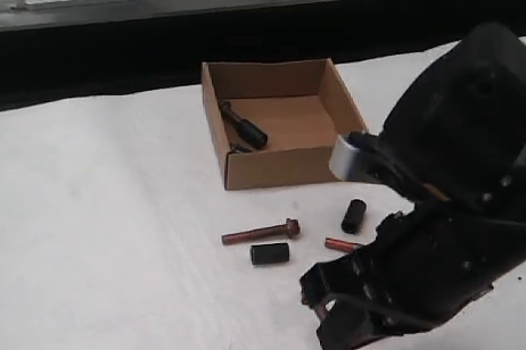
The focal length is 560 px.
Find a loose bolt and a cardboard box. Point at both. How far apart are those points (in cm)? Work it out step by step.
Loose bolt: at (259, 235), depth ≈ 51.5 cm
Cardboard box: at (293, 171), depth ≈ 55.7 cm
Difference in the image plane ≈ 7.3 cm
Depth difference = 55.7 - 51.5 = 4.2 cm
Total distance = sqrt(difference in the image plane^2 + depth difference^2) = sqrt(7.3^2 + 4.2^2) = 8.4 cm
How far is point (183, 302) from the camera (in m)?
0.466
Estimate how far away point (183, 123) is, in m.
0.616
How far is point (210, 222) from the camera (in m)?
0.528
